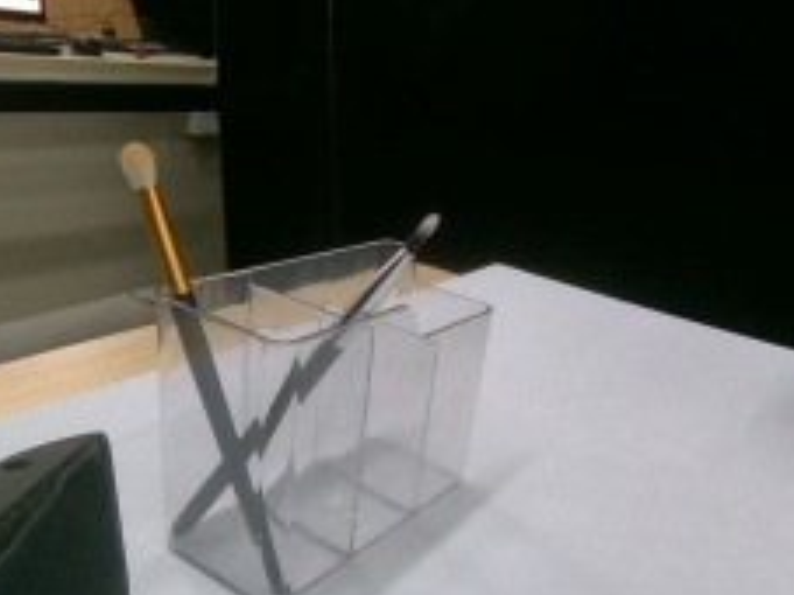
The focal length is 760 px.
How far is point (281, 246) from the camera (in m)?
1.536
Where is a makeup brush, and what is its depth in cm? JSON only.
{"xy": [134, 159], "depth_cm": 23.4}
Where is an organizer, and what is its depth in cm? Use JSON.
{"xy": [348, 400], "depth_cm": 25.1}
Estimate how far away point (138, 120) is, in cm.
161.9
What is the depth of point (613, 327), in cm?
58.4
